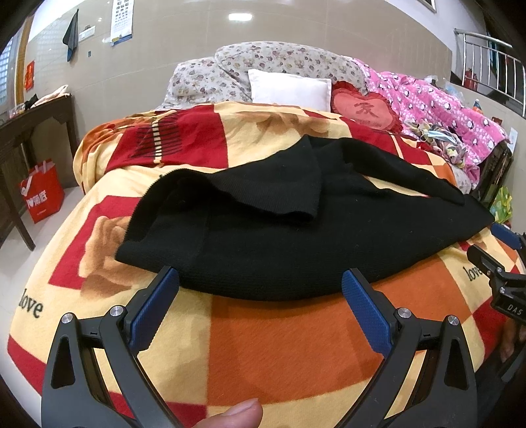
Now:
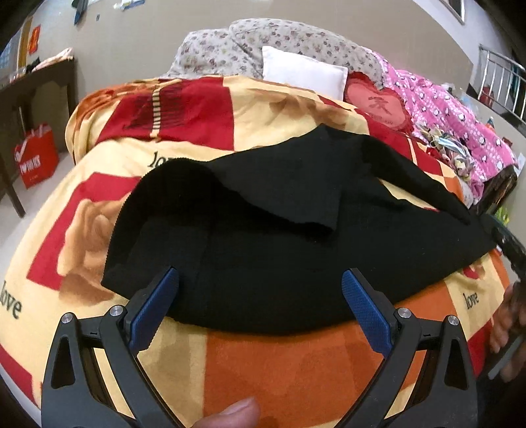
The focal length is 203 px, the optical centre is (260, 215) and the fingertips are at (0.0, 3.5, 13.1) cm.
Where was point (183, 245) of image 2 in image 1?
[186, 241]
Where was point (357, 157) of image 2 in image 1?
[338, 158]
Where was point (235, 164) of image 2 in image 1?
[227, 173]
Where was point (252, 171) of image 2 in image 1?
[240, 179]
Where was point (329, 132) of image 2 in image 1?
[311, 141]
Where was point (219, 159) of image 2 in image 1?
[214, 173]
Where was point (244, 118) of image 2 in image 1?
[235, 139]
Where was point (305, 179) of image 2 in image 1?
[287, 180]
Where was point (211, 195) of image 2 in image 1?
[206, 200]
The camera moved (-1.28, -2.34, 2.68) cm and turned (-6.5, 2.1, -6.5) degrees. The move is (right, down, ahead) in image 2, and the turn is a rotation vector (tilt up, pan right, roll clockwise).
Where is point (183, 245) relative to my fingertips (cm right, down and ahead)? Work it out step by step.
Same point in image 1: (186, 241)
Lens distortion: small
With the camera's turn undone = (186, 241) rotated by (6.5, -2.1, 6.5) degrees = (177, 209)
Parallax in y = 209 − 245 = -36 px
Pixels from centre = 209 − 215 = -6 px
Depth = (focal length × move down − pixels from centre × move ahead) / parallax = (203 × (-2.34) − (-6) × 2.68) / (-36) = (-475.02 − (-16.08)) / (-36) = -458.94 / (-36) = 12.7 cm
Right of the camera ≈ -5.2 cm
Down from the camera ≈ 2.0 cm
From the fingertips = (right, down, depth) − fingertips = (-5.2, 2.0, 12.7) − (0.0, 3.5, 13.1) = (-5.2, -1.5, -0.4) cm
Is that point where the fingertips would close? no
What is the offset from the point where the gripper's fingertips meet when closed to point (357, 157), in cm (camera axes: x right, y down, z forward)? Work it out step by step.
Same point in image 1: (338, 158)
Lens distortion: too large to triangulate
Depth by eye ≈ 22.5 cm
Right of the camera ≈ 12.0 cm
Down from the camera ≈ -7.2 cm
From the fingertips = (right, down, depth) − fingertips = (12.0, -7.2, 22.5) − (0.0, 3.5, 13.1) = (12.0, -10.7, 9.4) cm
Is that point where the fingertips would close? no
